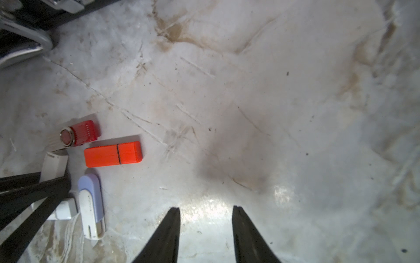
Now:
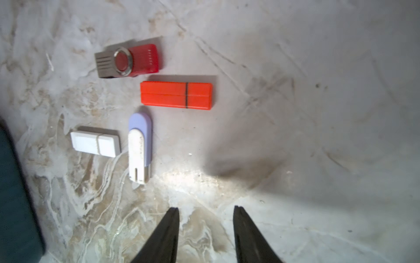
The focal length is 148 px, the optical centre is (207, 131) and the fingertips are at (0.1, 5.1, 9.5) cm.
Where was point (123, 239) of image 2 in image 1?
out of view
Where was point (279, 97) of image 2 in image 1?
[187, 142]
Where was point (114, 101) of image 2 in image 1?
[68, 168]
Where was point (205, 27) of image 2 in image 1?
[126, 101]
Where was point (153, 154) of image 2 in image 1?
[105, 208]
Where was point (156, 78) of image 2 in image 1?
[97, 143]
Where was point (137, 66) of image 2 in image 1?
[80, 138]
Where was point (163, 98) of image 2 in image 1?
[102, 159]
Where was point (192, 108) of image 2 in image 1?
[125, 163]
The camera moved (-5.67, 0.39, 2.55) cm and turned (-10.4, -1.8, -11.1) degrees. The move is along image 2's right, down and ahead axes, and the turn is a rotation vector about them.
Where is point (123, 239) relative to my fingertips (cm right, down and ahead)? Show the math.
Match in image 1: out of view, so can't triangulate
Estimated depth ≈ 16.8 cm
Right of the camera ≈ -9.5 cm
Down from the camera ≈ 11.6 cm
Offset = (right, down, depth) − fingertips = (-9.5, 11.6, 16.8) − (0.1, 5.1, 9.5) = (-9.6, 6.5, 7.3) cm
If I closed now, would that point be between the fingertips? no
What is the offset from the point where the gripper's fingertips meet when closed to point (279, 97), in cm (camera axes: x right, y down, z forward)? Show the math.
Match in image 1: (187, 142)
Lens distortion: small
Corrected for the turn = (187, 142) rotated by (10.4, 1.8, 11.1) degrees = (192, 112)
Parallax in x = 192 − 279 = -87 px
Pixels from centre = 192 − 207 = -15 px
Depth = (focal length × move right − pixels from centre × move ahead) ÷ parallax = (148 × (-5.67) − (-15) × 2.55) ÷ (-87) = (-839.16 − (-38.25)) ÷ (-87) = -800.91 ÷ (-87) = 9.2 cm
Right of the camera = (x − centre x) × depth ÷ focal length = (279 − 207) × 9.2 ÷ 148 = 4.5 cm
Down from the camera = (y − centre y) × depth ÷ focal length = (97 − 131) × 9.2 ÷ 148 = -2.1 cm
Offset = (right, down, depth) − fingertips = (4.5, -2.1, 9.2) − (0.1, 5.1, 9.5) = (4.4, -7.2, -0.3) cm
If I closed now, would that point be between the fingertips? no
